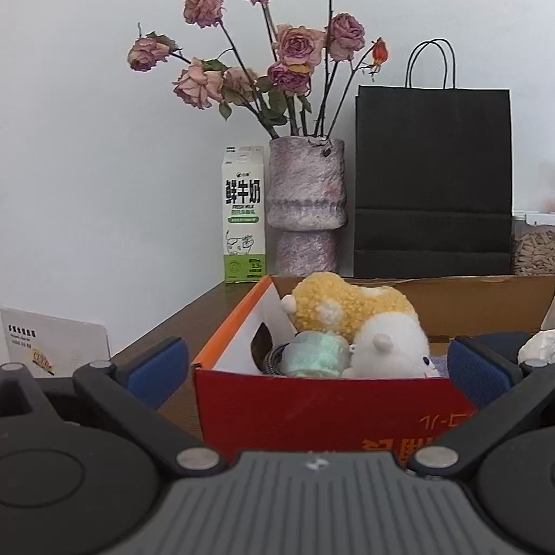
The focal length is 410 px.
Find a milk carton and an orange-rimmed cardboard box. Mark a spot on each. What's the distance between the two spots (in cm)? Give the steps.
Milk carton: pixel (244, 163), depth: about 66.1 cm
Orange-rimmed cardboard box: pixel (247, 409), depth: about 19.1 cm
Gap in the image plane: about 22.8 cm
Depth gap = 66.1 - 19.1 = 47.0 cm
Straight-line distance = sqrt(gap in the image plane^2 + depth gap^2) = sqrt(22.8^2 + 47.0^2) = 52.2 cm
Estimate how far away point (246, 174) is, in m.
0.661
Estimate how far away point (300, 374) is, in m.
0.266
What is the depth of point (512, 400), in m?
0.075
